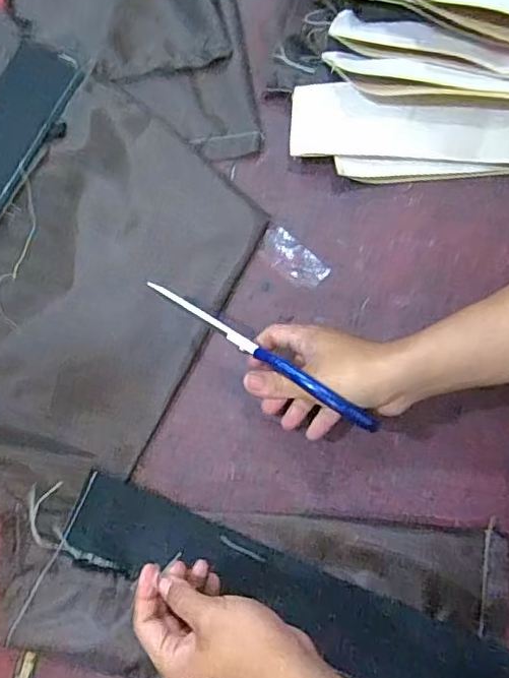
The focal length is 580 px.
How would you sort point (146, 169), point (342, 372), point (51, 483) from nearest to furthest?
point (342, 372) < point (51, 483) < point (146, 169)

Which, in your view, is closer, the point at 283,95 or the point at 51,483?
the point at 51,483

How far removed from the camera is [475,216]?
58.0 cm

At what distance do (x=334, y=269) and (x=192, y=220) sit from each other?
0.151m

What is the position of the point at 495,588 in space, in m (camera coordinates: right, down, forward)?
(0.203, 0.210, 0.508)

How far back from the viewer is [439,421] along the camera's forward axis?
0.543 metres

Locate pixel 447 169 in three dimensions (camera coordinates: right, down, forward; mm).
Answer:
(191, -170, 581)

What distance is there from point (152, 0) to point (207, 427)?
0.452m

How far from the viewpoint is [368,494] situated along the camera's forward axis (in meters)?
0.533

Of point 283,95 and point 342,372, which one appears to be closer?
point 342,372

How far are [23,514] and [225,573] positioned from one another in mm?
187

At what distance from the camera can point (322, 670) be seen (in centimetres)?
37.8

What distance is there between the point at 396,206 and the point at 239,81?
0.694 ft

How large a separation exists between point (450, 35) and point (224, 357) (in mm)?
383

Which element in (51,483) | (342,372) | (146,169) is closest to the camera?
(342,372)

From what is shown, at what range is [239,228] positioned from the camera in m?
0.577

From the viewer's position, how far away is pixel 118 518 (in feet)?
1.708

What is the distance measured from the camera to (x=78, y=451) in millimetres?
538

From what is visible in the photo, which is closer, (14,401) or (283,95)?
(14,401)

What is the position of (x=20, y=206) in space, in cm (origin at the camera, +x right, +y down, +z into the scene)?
(-22.9, -13.0, 55.7)

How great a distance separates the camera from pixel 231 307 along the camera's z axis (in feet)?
1.849

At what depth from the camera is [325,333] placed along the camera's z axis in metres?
0.461

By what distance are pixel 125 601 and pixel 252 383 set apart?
22.0 centimetres
